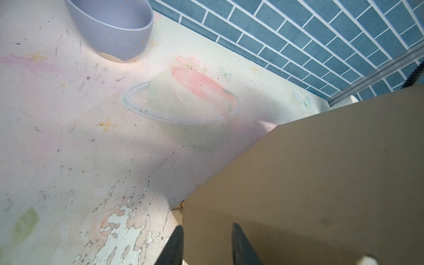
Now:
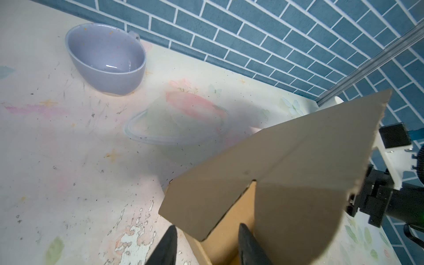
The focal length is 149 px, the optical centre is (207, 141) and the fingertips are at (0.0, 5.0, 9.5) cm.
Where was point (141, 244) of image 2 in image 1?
[131, 227]
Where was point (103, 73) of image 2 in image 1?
[101, 25]
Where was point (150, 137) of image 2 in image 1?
[150, 111]
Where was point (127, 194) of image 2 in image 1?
[119, 169]
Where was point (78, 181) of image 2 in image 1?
[63, 147]
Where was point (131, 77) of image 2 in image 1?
[135, 37]
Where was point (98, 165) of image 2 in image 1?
[89, 133]
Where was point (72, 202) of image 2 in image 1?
[54, 170]
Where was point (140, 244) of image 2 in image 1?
[130, 227]
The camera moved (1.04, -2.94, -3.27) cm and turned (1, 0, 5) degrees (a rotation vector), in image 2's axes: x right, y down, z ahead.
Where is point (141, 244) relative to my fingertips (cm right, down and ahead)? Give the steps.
Match in image 1: (131, 227)
Lens distortion: small
With the camera's turn undone = (131, 227) rotated by (-1, 0, -5) degrees = (138, 237)
Shift in y = 237 - 244 = -7 px, too small to triangulate
Depth by eye: about 22.5 cm
Right of the camera: about -9.9 cm
Down from the camera: about 14.5 cm
From the fingertips = (right, down, depth) - fingertips = (-9.9, 14.5, 22.5) - (0.0, 5.0, 9.5) = (-9.9, 9.5, 13.0) cm
Would closing now pinch that exact spot? no
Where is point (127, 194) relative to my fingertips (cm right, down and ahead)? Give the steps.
Match in image 1: (119, 169)
Lens distortion: small, but non-square pixels can throw off triangulation
Depth by eye: about 24.5 cm
Right of the camera: about -13.2 cm
Down from the camera: about 8.0 cm
From the fingertips = (right, down, depth) - fingertips = (-13.2, 8.0, 24.5) - (0.0, 5.0, 9.5) = (-13.2, 3.0, 15.0) cm
Would closing now pinch that exact spot? no
